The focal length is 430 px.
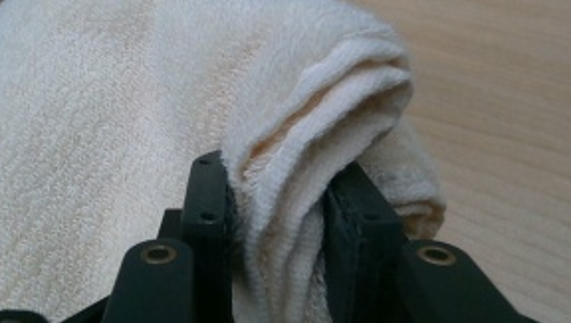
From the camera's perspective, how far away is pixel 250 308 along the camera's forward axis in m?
0.085

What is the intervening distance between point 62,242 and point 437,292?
78 millimetres

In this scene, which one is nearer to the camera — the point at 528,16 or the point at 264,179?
the point at 264,179

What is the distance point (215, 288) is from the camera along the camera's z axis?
0.075 meters

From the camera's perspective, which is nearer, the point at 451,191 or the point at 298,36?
the point at 298,36

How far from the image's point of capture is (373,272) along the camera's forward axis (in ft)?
0.251

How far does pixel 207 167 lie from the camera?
0.088 meters

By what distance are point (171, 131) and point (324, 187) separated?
0.121ft

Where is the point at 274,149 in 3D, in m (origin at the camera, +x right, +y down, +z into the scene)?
(-0.002, -0.002, 0.084)

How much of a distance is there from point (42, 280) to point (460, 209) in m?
0.136

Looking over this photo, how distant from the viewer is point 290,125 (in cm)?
8.3

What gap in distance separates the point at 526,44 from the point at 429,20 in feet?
0.132

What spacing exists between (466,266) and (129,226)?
68mm

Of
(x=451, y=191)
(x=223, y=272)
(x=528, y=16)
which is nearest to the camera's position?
(x=223, y=272)

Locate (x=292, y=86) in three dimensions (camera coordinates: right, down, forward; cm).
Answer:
(0.1, -1.4, 8.3)

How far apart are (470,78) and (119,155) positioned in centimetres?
14.8

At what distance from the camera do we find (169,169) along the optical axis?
9.5 cm

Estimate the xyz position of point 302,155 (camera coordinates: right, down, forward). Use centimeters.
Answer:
(0.3, -0.1, 8.2)

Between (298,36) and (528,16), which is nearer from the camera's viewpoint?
(298,36)

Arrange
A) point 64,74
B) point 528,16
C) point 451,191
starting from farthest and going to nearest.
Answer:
1. point 528,16
2. point 451,191
3. point 64,74

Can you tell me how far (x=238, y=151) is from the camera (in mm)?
87

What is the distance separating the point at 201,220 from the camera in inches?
2.80

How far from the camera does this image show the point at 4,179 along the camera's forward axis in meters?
0.096
